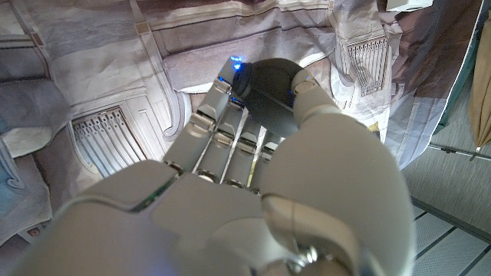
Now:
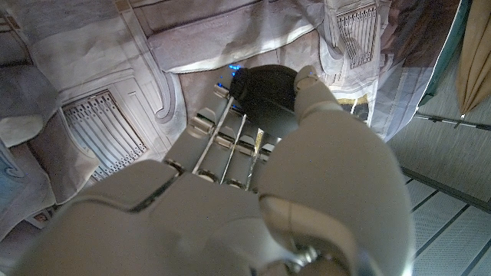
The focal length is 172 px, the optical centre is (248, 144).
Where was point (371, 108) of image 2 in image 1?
[383, 136]
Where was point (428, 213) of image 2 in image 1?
[447, 252]
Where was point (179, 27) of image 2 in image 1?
[195, 50]
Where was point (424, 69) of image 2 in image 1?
[437, 100]
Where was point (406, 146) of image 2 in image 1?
[419, 177]
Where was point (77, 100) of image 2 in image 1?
[88, 114]
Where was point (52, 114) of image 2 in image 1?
[61, 127]
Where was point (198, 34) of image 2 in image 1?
[212, 57]
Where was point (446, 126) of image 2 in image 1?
[460, 158]
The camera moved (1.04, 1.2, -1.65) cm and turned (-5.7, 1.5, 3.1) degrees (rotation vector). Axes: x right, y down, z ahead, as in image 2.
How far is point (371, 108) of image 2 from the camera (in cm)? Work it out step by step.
Same point in image 1: (383, 136)
Lens distortion: small
Without the rotation = (383, 136) rotated by (5.7, -1.5, -3.1) degrees = (376, 112)
Parallax in x = 376 - 371 = 5 px, too small to triangulate
Estimated depth: about 77.8 cm
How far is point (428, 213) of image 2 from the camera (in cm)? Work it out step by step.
Same point in image 1: (447, 252)
Lens distortion: small, but non-square pixels can throw off triangulation
Estimated depth: about 134.7 cm
